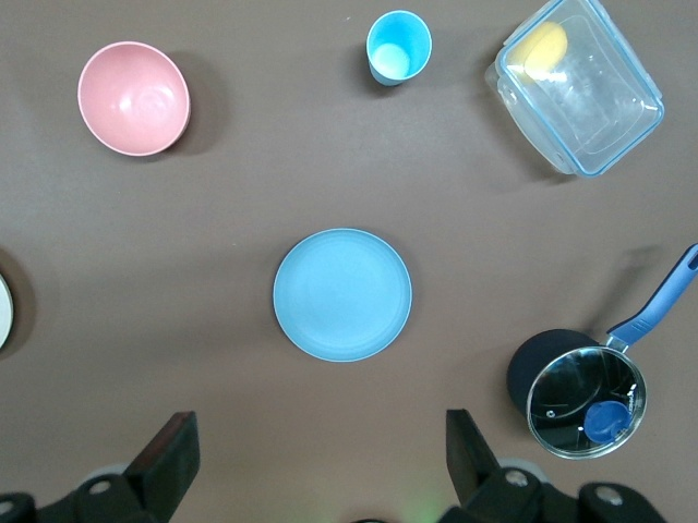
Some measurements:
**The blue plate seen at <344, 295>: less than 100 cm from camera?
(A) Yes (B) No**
A

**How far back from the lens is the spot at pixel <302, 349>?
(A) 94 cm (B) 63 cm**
B

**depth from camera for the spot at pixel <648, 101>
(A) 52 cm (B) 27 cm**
A

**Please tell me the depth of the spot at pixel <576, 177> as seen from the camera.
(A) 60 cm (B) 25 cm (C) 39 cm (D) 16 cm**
A

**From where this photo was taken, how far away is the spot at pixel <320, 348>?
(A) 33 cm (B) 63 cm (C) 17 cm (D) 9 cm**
B

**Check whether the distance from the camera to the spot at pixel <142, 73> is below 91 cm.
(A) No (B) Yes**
B

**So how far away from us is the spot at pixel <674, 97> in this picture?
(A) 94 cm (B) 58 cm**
B

